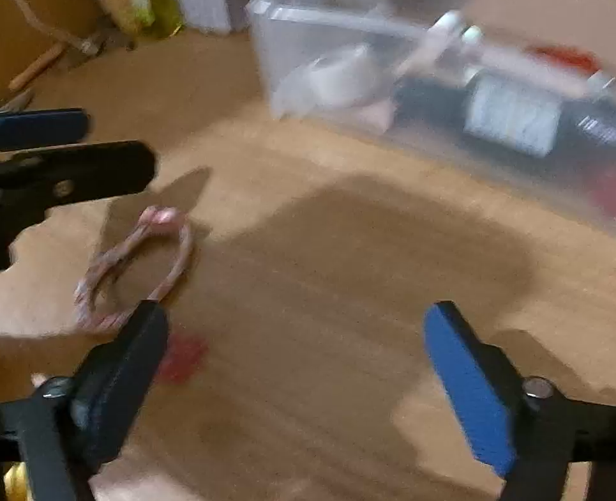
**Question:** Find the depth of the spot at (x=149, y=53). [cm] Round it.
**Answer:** 33 cm

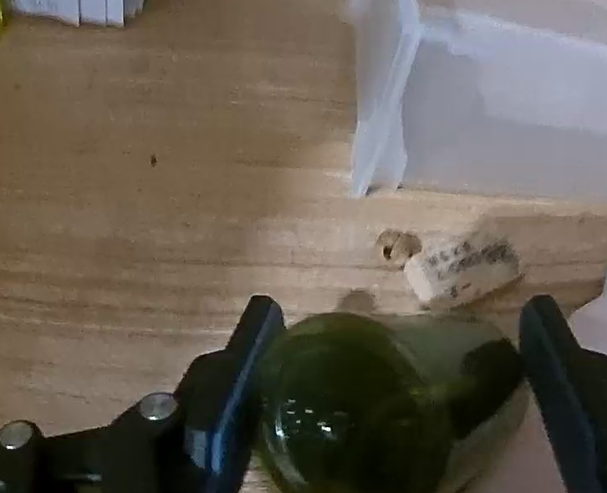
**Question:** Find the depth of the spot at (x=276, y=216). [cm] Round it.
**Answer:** 19 cm

